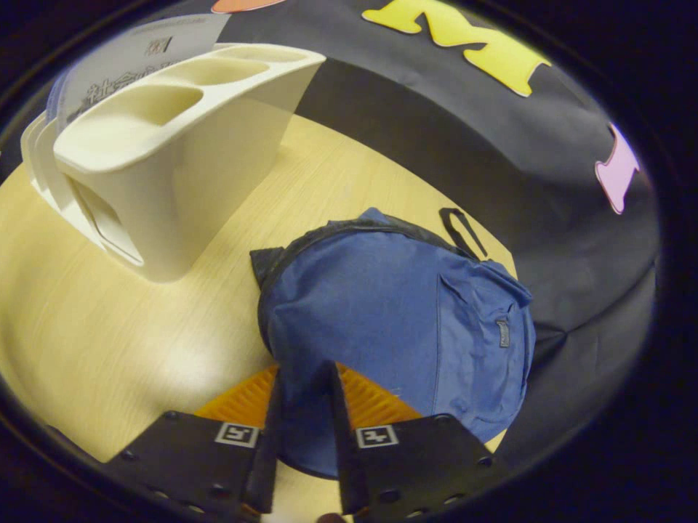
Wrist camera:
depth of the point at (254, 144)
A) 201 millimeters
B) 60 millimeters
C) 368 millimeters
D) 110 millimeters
A) 201 millimeters
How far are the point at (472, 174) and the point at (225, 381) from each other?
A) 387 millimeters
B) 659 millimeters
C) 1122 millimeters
B) 659 millimeters
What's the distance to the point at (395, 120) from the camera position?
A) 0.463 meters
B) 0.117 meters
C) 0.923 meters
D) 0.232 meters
A) 0.463 meters
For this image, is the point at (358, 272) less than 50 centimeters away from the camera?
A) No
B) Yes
B) Yes
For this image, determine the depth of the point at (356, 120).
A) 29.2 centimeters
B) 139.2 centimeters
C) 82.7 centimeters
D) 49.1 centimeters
D) 49.1 centimeters
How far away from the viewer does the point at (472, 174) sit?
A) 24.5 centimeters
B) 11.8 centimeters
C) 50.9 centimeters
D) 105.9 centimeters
C) 50.9 centimeters
